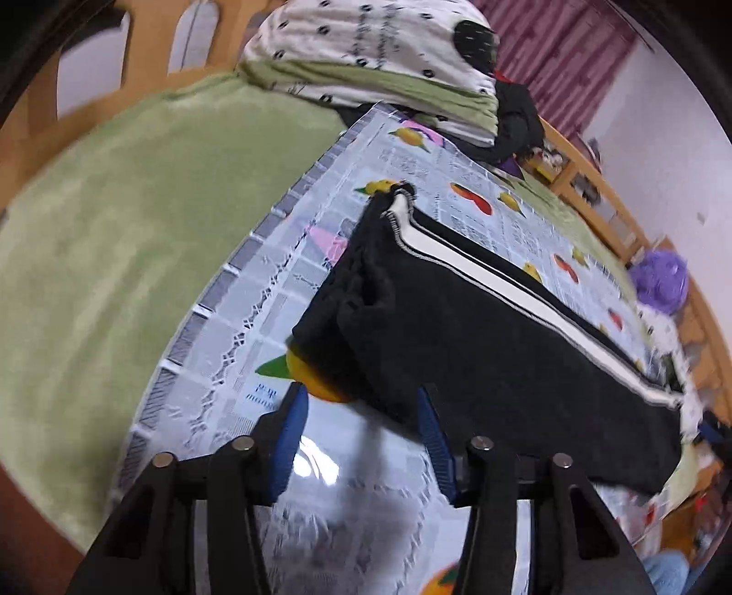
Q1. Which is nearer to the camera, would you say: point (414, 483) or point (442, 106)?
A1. point (414, 483)

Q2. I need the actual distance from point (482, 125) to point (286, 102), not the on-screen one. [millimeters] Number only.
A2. 432

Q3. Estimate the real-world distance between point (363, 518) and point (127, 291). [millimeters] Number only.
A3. 189

